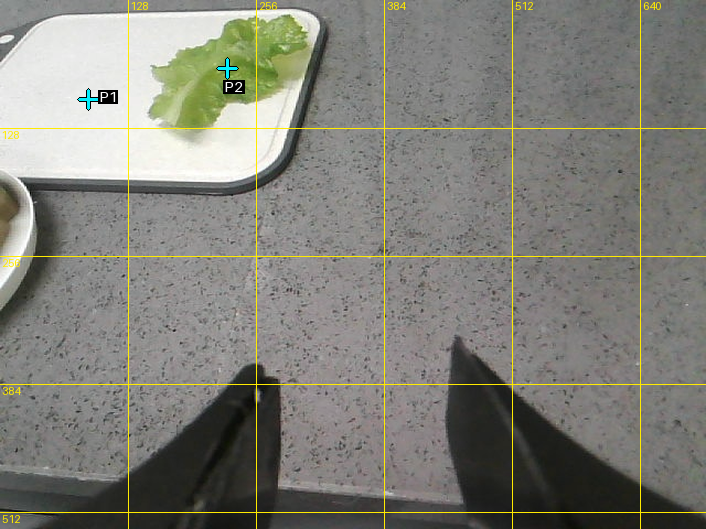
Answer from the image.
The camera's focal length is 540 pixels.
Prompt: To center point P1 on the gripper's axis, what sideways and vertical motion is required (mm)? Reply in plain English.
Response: Shift 228 millimetres left and 29 millimetres up.

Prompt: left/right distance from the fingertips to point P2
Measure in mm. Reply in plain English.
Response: Probably 105 millimetres left.

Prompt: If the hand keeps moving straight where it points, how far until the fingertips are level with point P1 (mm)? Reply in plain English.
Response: About 382 millimetres along the axis.

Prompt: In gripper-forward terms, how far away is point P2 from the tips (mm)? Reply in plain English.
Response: Close to 370 millimetres.

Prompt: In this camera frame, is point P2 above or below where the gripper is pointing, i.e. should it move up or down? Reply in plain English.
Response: Looks like up.

